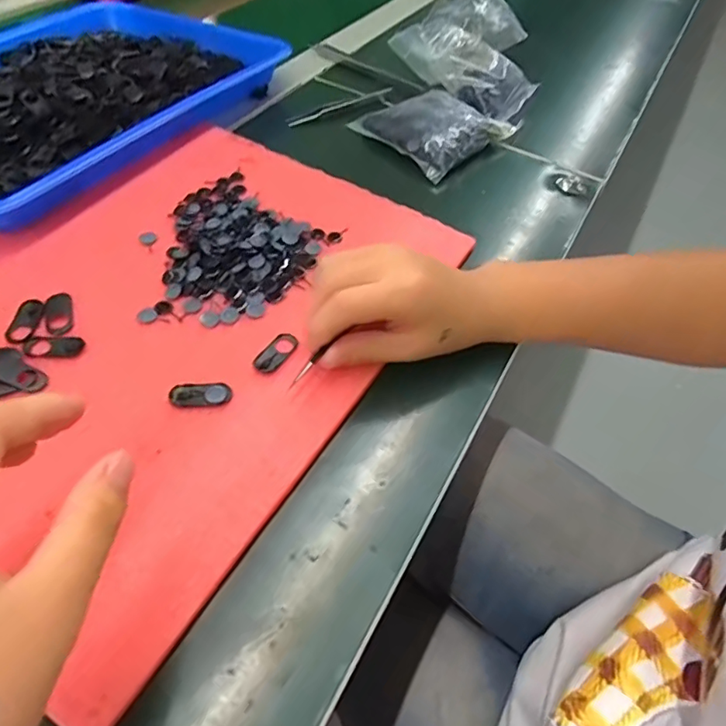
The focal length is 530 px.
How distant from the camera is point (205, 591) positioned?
0.22 meters

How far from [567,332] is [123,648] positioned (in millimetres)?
277

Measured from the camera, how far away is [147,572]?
0.22 metres

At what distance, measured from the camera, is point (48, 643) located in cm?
13.6

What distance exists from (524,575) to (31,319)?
1.221ft

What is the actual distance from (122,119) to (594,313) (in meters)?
0.38

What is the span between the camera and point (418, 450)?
11.20 inches

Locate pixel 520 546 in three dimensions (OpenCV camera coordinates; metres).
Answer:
(0.115, 0.135, 0.386)

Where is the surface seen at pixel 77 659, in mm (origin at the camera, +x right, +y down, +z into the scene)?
(-109, 113, 201)

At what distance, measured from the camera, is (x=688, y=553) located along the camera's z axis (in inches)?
14.09

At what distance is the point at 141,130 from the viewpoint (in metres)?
0.41

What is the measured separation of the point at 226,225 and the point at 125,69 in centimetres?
23.6

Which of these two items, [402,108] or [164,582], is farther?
[402,108]

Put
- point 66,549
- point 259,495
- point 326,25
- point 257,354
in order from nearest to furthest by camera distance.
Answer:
1. point 66,549
2. point 259,495
3. point 257,354
4. point 326,25

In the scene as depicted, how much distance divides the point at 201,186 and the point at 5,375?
0.633 ft

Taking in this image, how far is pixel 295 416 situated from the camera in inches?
10.72

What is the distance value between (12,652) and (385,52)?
0.64 m

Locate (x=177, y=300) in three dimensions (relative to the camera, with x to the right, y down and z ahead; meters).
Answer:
(-0.112, -0.038, 0.316)

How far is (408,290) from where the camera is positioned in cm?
26.0

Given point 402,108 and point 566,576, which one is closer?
point 566,576

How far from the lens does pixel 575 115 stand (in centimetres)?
121.8

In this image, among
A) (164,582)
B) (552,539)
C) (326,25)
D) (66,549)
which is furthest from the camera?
(326,25)
